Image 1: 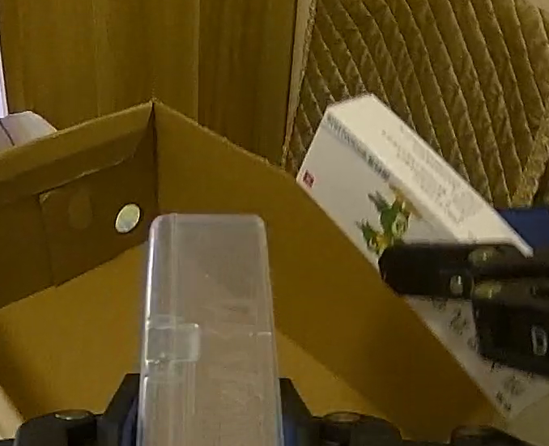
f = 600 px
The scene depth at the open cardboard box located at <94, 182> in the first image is 0.444 meters.
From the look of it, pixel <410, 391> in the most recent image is 0.361 meters from the camera.
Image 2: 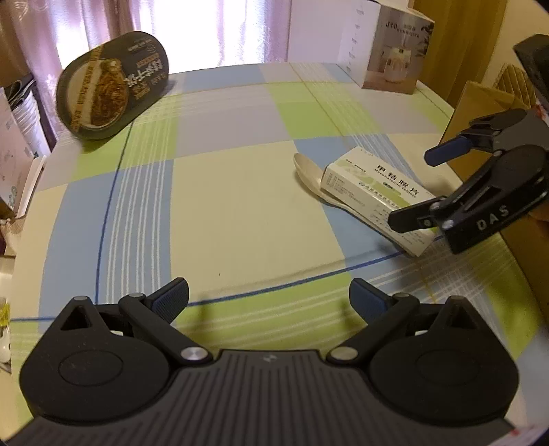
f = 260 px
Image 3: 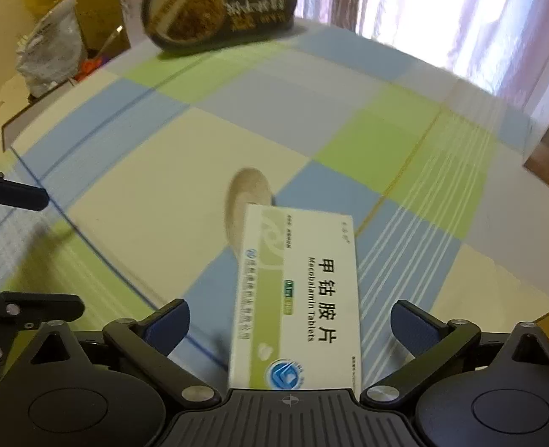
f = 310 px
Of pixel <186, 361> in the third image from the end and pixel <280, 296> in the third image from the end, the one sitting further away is pixel <280, 296> in the third image from the end.
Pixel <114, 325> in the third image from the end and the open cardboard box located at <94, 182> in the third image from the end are 0.109 meters apart.
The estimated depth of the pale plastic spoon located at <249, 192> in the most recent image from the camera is 0.227 meters.
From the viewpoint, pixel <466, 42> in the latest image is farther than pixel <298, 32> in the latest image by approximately 0.479 meters.
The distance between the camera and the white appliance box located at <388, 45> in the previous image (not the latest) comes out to 0.345 meters.
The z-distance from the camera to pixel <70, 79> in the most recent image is 0.729 meters.
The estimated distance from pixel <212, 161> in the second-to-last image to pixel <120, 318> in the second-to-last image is 0.219 meters.
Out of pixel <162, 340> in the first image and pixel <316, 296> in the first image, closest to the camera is pixel <162, 340> in the first image.
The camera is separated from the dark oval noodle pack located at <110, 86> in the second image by 0.266 meters.
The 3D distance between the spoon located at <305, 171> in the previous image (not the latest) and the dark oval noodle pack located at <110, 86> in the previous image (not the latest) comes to 0.289 meters.
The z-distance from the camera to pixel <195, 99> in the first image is 0.917 meters.
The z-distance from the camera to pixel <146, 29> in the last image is 0.331 meters.
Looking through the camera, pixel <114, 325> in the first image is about 0.437 meters away.
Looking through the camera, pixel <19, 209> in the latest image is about 0.244 meters away.
